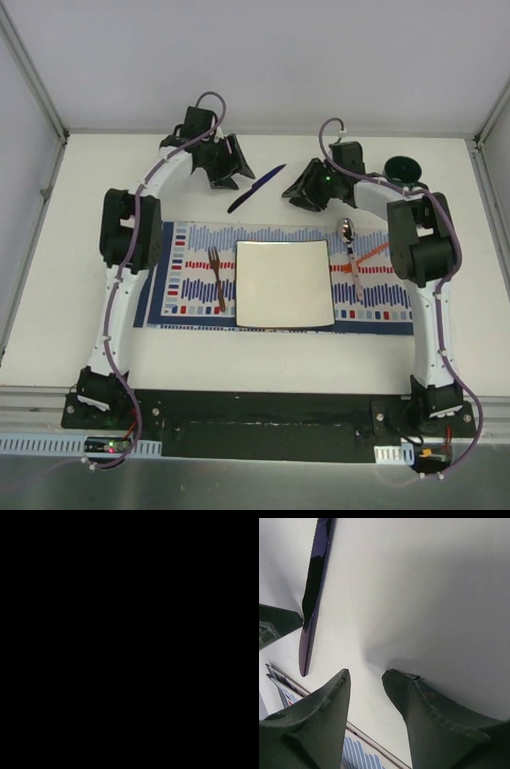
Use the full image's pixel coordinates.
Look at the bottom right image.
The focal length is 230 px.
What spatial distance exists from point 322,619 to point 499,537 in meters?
0.147

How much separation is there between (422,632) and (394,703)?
5.6 centimetres

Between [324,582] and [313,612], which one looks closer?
[324,582]

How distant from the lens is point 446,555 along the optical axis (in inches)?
3.53

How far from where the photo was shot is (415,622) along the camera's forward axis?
113 millimetres

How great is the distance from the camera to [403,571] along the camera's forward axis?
0.108 meters

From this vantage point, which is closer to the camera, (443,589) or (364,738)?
(443,589)

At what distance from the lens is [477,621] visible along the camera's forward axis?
89 millimetres

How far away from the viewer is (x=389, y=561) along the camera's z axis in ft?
0.370

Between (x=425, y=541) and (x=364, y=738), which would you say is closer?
(x=425, y=541)

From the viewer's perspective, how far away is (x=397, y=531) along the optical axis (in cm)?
10.3

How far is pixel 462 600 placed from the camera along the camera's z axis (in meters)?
0.091

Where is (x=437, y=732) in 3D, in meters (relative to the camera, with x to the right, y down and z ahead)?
(0.015, 0.025, 0.064)

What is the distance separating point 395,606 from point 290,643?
0.645 ft

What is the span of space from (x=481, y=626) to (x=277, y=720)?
79 millimetres

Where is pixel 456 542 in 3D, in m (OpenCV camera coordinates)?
(0.027, -0.038, 0.085)

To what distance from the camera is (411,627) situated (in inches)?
4.58
